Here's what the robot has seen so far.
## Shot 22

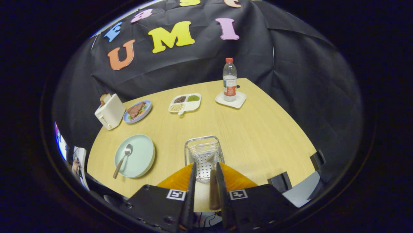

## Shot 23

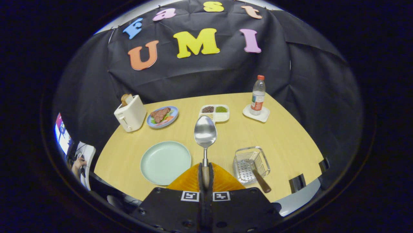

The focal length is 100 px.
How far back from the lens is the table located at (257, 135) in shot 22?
313 millimetres.
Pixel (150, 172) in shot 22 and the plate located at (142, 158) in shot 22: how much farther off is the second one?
36 millimetres.
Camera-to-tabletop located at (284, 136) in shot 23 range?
363 millimetres.
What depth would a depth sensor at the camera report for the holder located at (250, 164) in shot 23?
288 millimetres.
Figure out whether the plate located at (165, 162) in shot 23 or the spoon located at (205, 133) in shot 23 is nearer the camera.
The spoon.
